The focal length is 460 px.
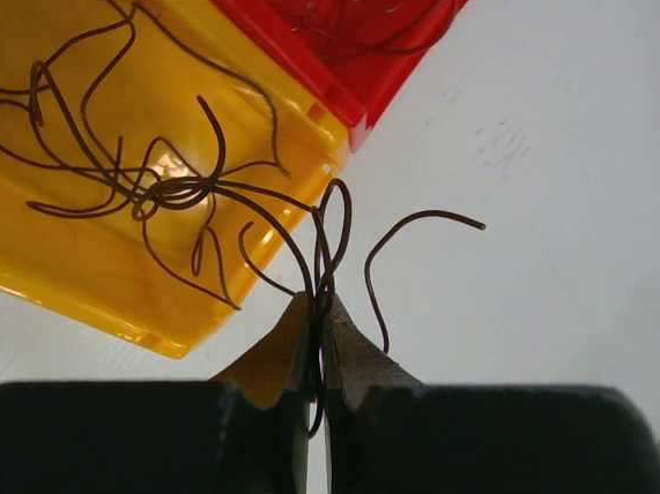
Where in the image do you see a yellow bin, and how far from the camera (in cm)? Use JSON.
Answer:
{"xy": [54, 264], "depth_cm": 16.7}

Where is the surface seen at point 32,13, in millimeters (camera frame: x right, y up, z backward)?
(-120, 95, -179)

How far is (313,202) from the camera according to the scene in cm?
23.3

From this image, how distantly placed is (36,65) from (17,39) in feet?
0.04

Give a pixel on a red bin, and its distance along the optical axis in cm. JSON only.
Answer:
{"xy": [286, 58], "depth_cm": 16.1}

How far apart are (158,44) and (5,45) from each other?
0.198 ft

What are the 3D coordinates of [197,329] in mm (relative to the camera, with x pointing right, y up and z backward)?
(-61, -38, -208)

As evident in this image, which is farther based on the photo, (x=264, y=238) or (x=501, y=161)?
(x=501, y=161)

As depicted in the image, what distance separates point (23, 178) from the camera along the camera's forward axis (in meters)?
0.20

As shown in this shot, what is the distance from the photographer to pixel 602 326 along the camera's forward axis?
544mm

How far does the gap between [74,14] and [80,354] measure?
0.18 m

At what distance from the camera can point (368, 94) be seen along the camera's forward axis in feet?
0.75

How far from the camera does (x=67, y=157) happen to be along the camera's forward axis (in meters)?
0.21

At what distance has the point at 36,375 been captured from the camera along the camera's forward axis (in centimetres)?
24.7

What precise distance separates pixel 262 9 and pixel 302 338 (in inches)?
4.48

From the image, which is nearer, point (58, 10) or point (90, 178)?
point (58, 10)

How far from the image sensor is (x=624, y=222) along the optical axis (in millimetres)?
473

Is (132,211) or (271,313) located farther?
(271,313)

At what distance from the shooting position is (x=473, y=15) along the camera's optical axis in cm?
28.6

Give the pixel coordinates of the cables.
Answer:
(147, 185)
